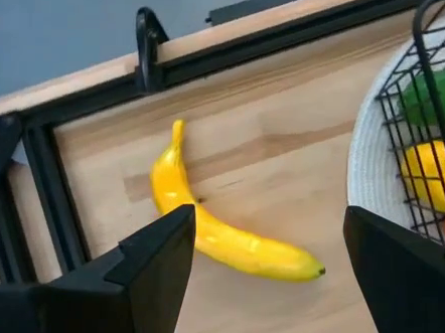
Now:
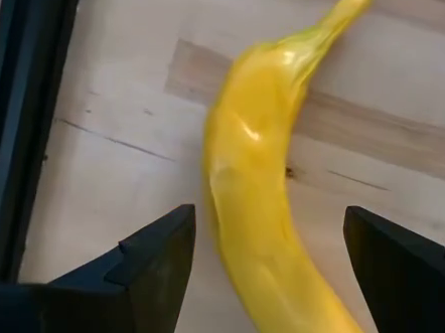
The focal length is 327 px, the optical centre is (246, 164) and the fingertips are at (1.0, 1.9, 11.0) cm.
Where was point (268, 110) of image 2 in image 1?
[172, 182]
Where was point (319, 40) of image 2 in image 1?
[174, 146]
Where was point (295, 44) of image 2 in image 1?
[168, 153]
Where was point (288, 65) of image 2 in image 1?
[169, 162]
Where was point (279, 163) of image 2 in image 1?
[189, 198]
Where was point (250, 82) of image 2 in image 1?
[160, 177]
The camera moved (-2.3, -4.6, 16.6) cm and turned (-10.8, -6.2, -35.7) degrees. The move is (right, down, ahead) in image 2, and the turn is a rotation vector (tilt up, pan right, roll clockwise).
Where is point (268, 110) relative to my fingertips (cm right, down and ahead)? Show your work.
In image 1: (172, 182)
Lens distortion: small
With the camera's turn undone = (172, 182) rotated by (10.8, 6.2, 35.7) degrees = (227, 88)
Shift in x = 227 - 268 = -41 px
Pixels from centre = 227 - 246 = -19 px
Depth = (focal length * move right - pixels from centre * move ahead) / shift = (327 * (-2.3) - (-19) * 16.6) / (-41) = (-752.1 - (-315.4)) / (-41) = -436.7 / (-41) = 10.7 cm
Right of the camera = (x - centre x) * depth / focal length = (268 - 246) * 10.7 / 327 = 0.7 cm
Down from the camera = (y - centre y) * depth / focal length = (110 - 164) * 10.7 / 327 = -1.8 cm
From the fingertips = (right, down, depth) - fingertips = (0.7, -1.8, 10.7) - (1.0, 1.9, 11.0) = (-0.3, -3.7, -0.3) cm
Would the fingertips close on that exact spot? no
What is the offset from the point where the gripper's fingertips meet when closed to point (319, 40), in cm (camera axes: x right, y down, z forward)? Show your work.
In image 1: (174, 146)
Lens distortion: small
With the camera's turn undone = (174, 146) rotated by (10.8, 6.2, 35.7) degrees = (250, 58)
Shift in x = 250 - 319 = -69 px
Pixels from centre = 250 - 246 = 4 px
Depth = (focal length * move right - pixels from centre * move ahead) / shift = (327 * (-2.3) - 4 * 16.6) / (-69) = (-752.1 - 66.4) / (-69) = -818.5 / (-69) = 11.9 cm
Right of the camera = (x - centre x) * depth / focal length = (319 - 246) * 11.9 / 327 = 2.7 cm
Down from the camera = (y - centre y) * depth / focal length = (40 - 164) * 11.9 / 327 = -4.5 cm
From the fingertips = (right, down, depth) - fingertips = (2.7, -4.5, 11.9) - (1.0, 1.9, 11.0) = (1.7, -6.4, 0.9) cm
Would the fingertips close on that exact spot? no
